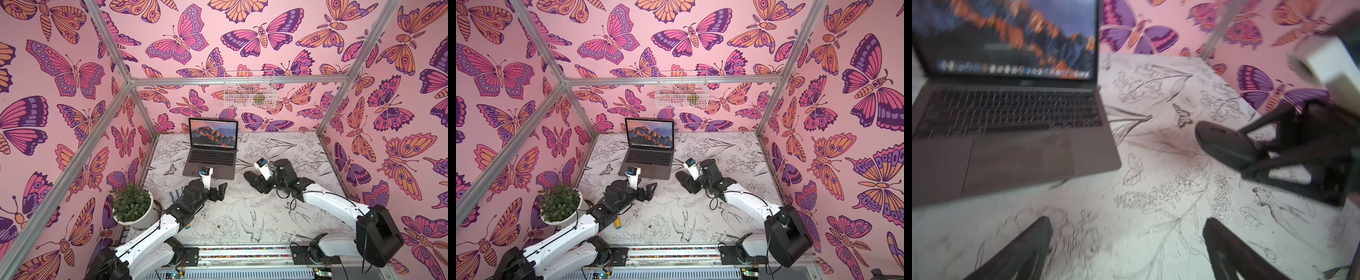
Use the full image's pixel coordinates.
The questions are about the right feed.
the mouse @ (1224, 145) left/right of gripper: right
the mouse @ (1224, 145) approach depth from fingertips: 9 cm
